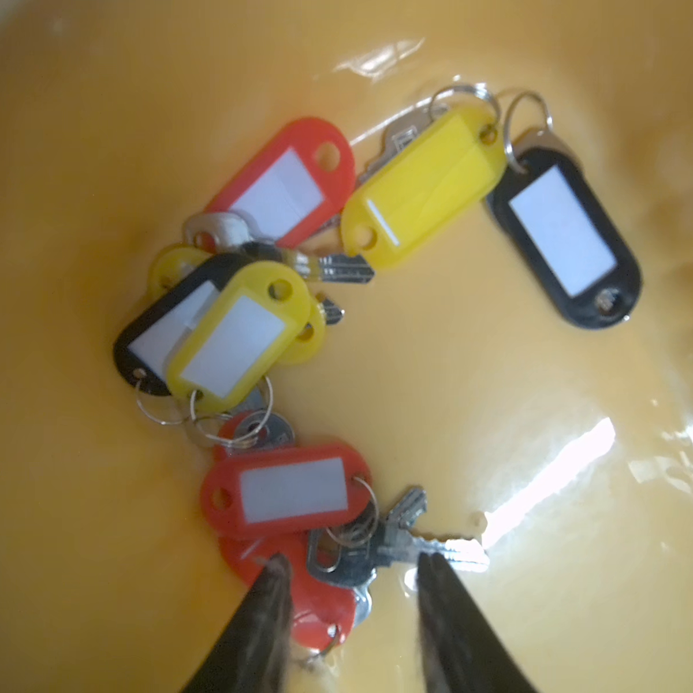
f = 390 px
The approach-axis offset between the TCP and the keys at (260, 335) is 2.9 cm.
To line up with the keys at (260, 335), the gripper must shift left.
